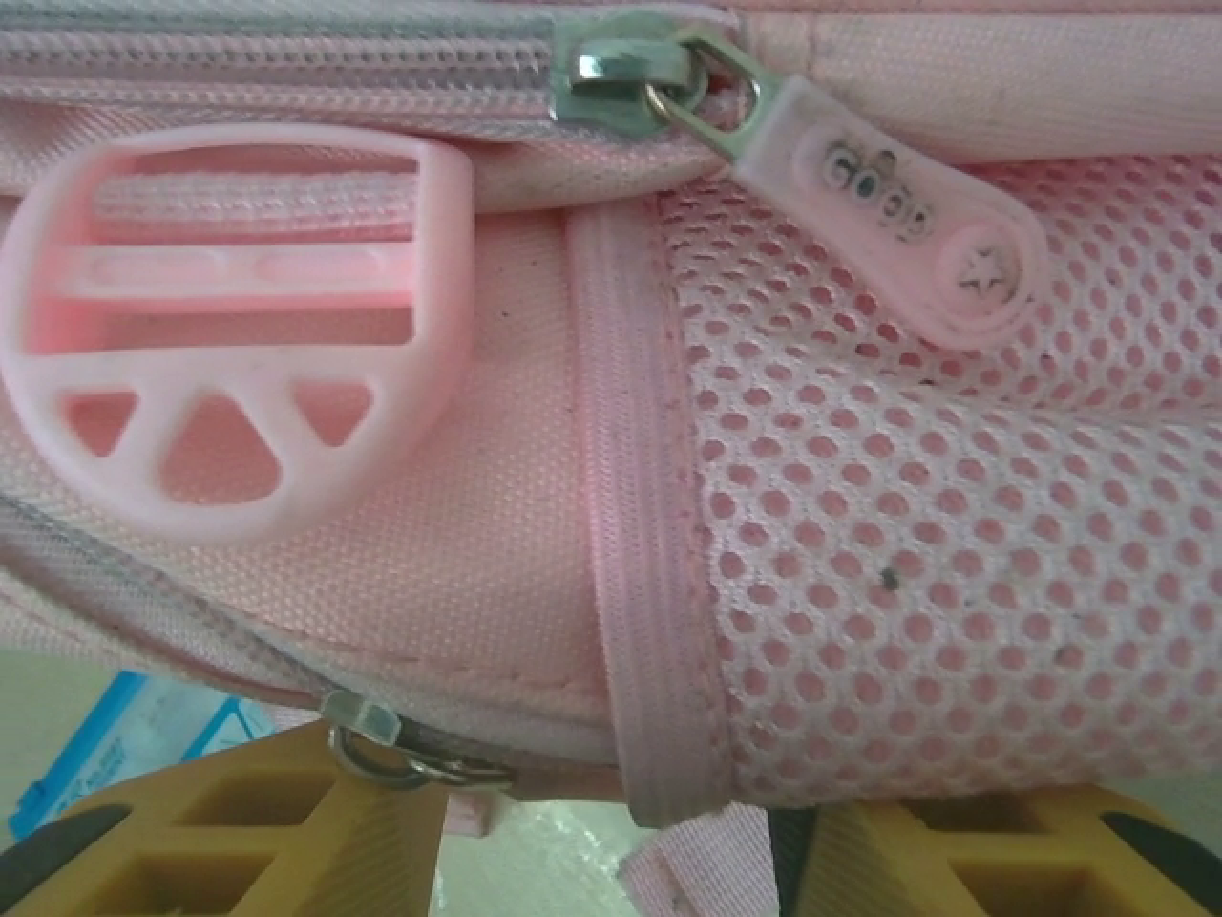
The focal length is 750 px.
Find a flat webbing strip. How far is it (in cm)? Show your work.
Position in the image: (650, 537)
Edge pixels: (606, 205), (680, 820)
Apparent span = √((680 − 606)² + (820 − 205)²) = 619 px
True span ≈ 5.8 cm
Distance from the camera = focal length × true span / apparent span = 750 × 5.8 / 619 = 7.0 cm
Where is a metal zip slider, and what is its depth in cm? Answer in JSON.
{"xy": [611, 67], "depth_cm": 6.7}
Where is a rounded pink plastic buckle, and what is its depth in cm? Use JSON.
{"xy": [231, 325], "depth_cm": 6.4}
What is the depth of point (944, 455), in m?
0.07
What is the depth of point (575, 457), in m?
0.07
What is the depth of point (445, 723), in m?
0.06
